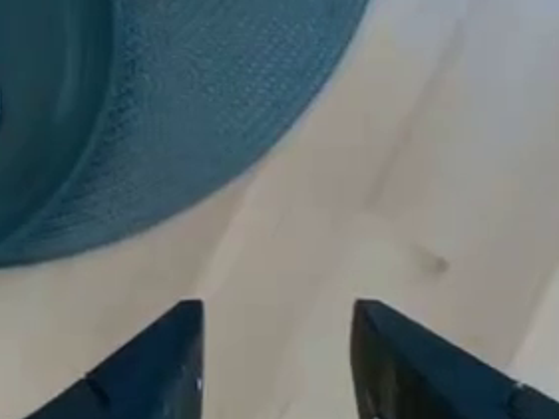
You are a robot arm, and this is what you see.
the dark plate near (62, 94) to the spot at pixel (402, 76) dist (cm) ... 15.3
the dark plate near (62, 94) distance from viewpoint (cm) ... 25.0
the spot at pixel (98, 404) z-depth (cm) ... 6.6
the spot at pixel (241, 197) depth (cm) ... 27.8
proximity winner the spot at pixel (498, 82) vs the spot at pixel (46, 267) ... spot at pixel (46, 267)
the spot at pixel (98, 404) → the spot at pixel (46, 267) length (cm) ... 20.1
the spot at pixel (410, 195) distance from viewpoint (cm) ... 29.9
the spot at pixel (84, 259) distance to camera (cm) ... 25.7
